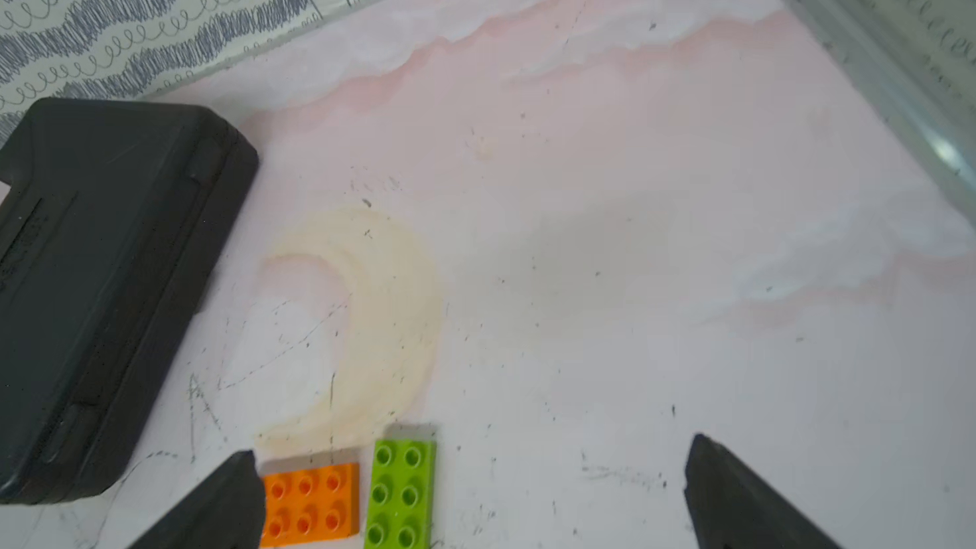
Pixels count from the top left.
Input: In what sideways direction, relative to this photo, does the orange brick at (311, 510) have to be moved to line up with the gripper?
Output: Right
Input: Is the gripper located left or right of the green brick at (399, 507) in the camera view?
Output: Right
